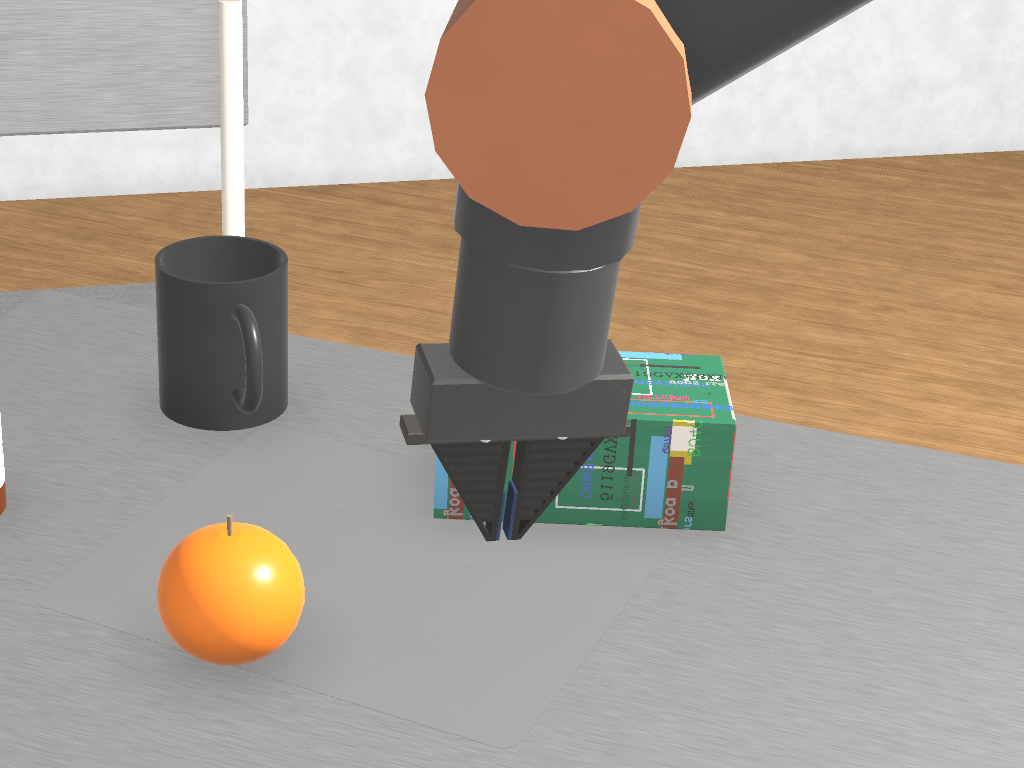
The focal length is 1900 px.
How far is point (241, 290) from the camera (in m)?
1.10
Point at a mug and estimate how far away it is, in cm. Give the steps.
Position in the image: (222, 332)
Edges: (221, 235), (221, 430)
Size in pixels = 430 - 235 = 195 px
True size ≈ 12.2 cm
Distance = focal length * true size / size in pixels = 1900 * 12.2 / 195 = 118.9 cm
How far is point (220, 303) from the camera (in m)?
1.10
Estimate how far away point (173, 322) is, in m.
1.11
